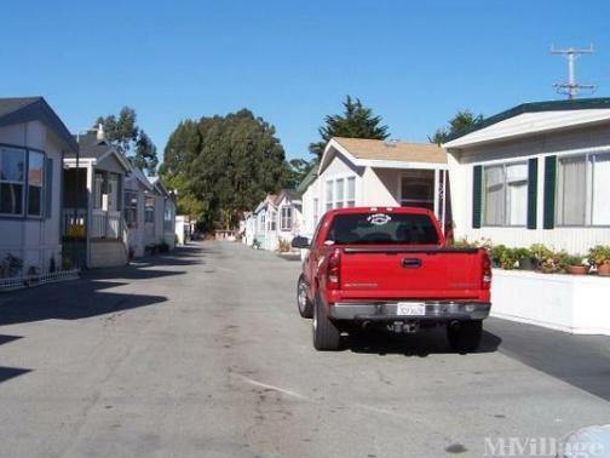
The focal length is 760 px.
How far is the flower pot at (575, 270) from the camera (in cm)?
1246.1
